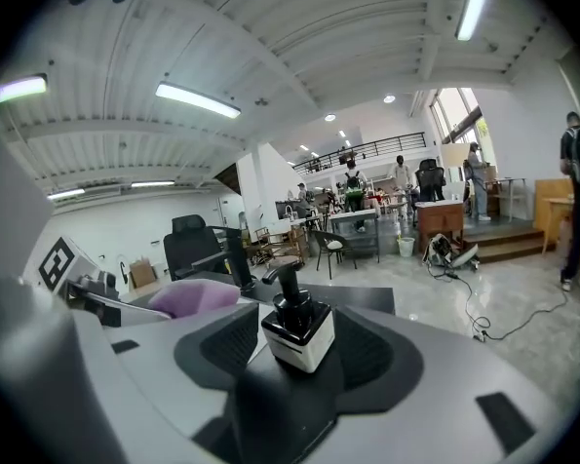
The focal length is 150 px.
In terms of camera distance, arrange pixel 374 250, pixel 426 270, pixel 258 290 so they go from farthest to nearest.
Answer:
pixel 374 250 → pixel 426 270 → pixel 258 290

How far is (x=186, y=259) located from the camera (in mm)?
1193

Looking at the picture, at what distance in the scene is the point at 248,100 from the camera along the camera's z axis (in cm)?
190.5

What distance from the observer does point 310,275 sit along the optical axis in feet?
6.99

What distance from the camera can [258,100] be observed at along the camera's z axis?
162.6 centimetres

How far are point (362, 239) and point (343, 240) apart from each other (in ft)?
2.21

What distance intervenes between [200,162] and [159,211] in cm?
229.9

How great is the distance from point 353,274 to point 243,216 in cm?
434.1

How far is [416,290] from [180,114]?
3.97 m

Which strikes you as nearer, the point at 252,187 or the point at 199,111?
the point at 199,111

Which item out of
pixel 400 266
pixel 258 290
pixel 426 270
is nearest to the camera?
pixel 258 290

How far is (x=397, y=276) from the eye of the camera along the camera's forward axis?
147.3cm

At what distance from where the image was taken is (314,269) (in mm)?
2310

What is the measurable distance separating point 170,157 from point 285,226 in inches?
130.67

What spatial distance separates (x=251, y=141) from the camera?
3052 millimetres

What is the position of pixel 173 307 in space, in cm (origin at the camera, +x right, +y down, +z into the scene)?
(-12.4, 7.9, 12.3)

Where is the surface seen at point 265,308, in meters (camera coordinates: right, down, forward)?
(-0.056, 0.173, 0.310)

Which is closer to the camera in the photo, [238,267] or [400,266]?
[238,267]

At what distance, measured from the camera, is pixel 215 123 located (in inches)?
89.24

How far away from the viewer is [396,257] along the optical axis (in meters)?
1.91

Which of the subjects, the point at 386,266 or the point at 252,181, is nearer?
the point at 386,266

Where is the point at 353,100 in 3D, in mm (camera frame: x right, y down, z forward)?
(1055, -2242, 1899)

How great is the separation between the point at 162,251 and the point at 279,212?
419.9cm
